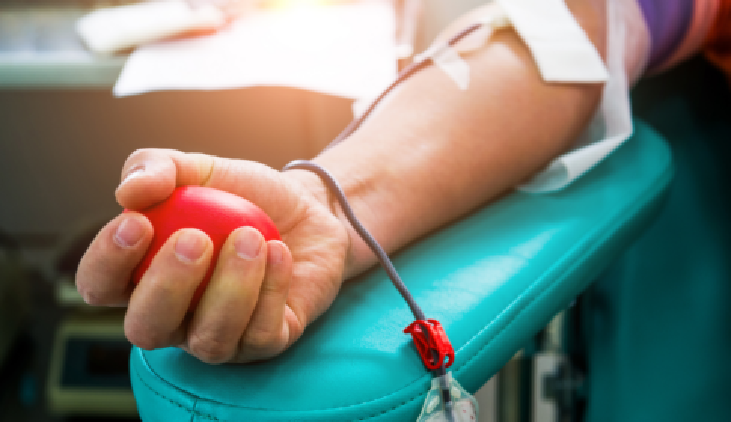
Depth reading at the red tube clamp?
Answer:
Measured from the camera, the red tube clamp is 36.3 cm away.
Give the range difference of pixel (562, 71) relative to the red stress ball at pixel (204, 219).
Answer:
Pixel (562, 71) is more remote from the camera than the red stress ball at pixel (204, 219) by 16.0 cm.
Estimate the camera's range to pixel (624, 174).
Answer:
The photo places pixel (624, 174) at a depth of 50.3 cm.
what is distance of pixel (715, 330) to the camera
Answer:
The distance between the lens and pixel (715, 330) is 52.2 cm.
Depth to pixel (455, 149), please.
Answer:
The camera is separated from pixel (455, 149) by 47.6 cm.
